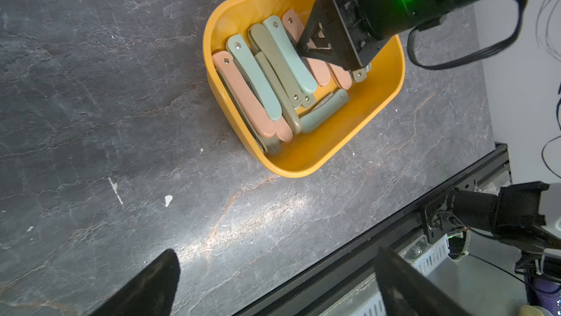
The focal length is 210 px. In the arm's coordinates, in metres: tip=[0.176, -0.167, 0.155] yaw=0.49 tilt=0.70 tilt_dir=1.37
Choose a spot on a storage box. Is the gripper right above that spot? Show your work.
Storage box: at (316, 151)
Spot straight below the gripper: (211, 196)
Error right in the picture ~ 0.099 m
Error up in the picture ~ 0.045 m
Picture right, in the arm's axes = (cos(yaw), sin(yaw)) = (cos(0.49), sin(0.49)) = (0.882, 0.471)
Picture up, in the arm's axes = (-sin(yaw), cos(yaw)) = (-0.471, 0.882)
Move = error right * picture right + error up * picture up = 0.099 * (0.882, 0.471) + 0.045 * (-0.471, 0.882) = (0.066, 0.086) m
Target = tip + move = (0.176, -0.167) + (0.066, 0.086) = (0.242, -0.081) m
Distance to move = sqrt(0.066**2 + 0.086**2) = 0.108 m
Lined up (within 0.02 m)? 0.108 >= 0.02, so no
